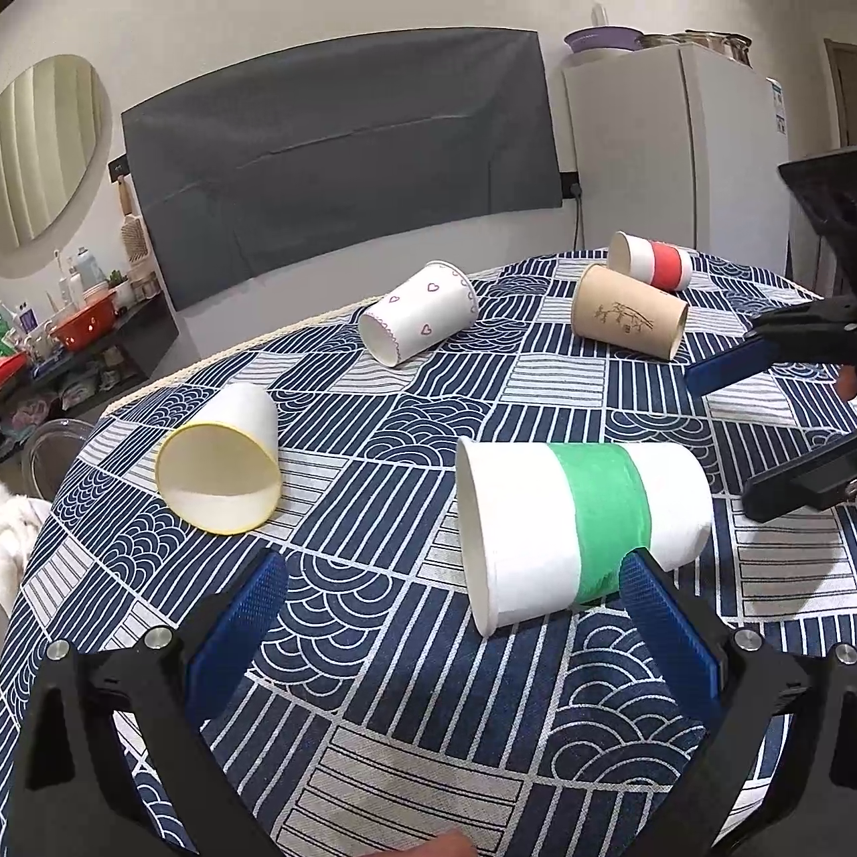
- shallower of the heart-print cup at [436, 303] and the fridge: heart-print cup
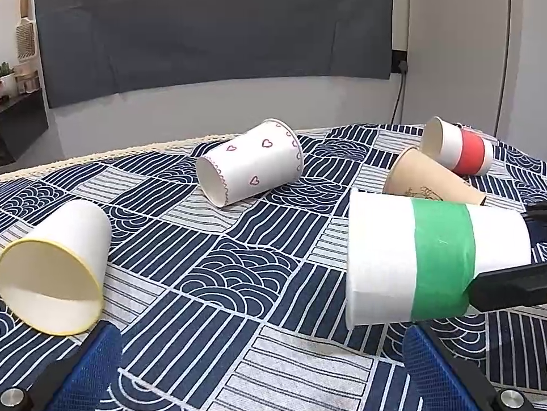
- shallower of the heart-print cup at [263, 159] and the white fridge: heart-print cup
